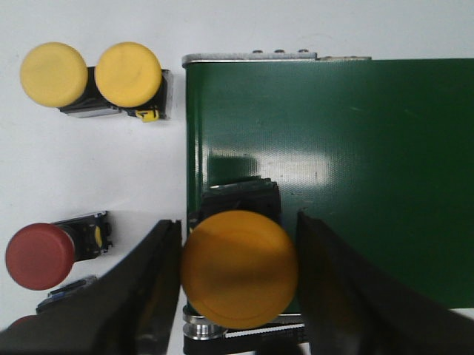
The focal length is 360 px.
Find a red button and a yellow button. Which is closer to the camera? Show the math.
Red button: at (40, 260), depth ≈ 20.7 cm
Yellow button: at (239, 262), depth ≈ 11.6 cm
Comparison: 11.6 < 20.7
Closer to the camera: yellow button
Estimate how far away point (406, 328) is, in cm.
6.2
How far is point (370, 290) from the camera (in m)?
0.076
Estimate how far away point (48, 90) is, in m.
0.210
